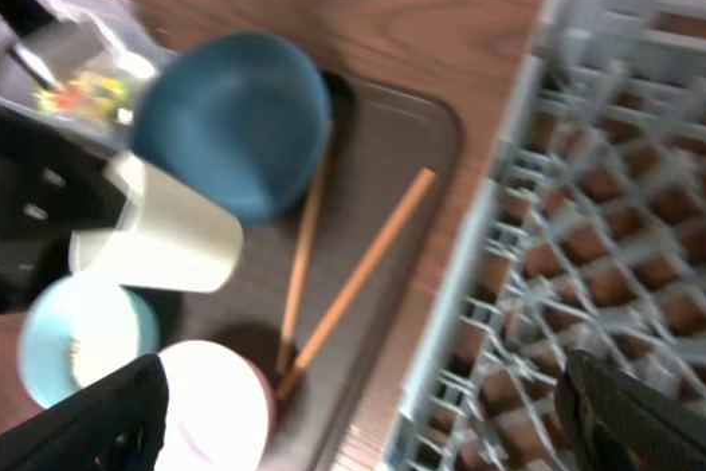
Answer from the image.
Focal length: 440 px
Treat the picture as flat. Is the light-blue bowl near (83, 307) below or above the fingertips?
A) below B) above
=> B
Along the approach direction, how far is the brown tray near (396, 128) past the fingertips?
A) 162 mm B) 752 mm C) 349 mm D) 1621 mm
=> C
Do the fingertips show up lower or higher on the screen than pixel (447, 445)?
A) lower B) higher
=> B
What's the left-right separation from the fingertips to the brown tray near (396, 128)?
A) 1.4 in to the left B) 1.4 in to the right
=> B
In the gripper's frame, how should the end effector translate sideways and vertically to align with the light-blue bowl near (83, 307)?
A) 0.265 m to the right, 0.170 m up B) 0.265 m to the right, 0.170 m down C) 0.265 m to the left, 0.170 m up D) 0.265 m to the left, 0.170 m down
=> D
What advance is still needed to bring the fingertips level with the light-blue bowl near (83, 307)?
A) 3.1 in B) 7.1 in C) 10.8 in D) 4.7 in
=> C
